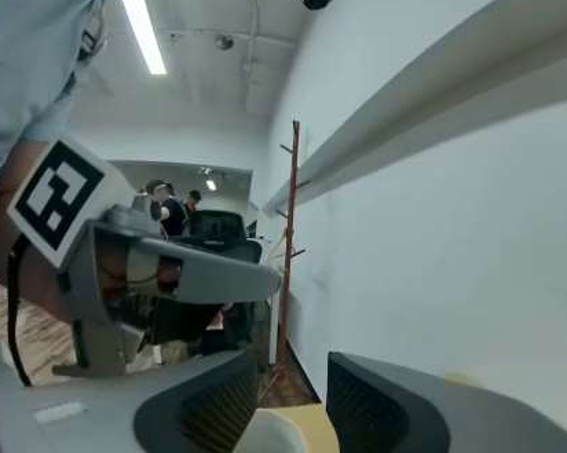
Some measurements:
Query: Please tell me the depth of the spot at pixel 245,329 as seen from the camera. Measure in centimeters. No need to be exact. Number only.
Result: 117
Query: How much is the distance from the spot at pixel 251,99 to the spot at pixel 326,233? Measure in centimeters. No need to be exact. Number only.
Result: 282
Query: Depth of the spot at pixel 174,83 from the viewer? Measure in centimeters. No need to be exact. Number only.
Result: 307
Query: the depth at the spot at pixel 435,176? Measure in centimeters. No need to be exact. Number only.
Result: 48
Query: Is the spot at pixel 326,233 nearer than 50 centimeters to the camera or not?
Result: No
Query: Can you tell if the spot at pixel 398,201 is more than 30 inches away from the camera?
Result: No
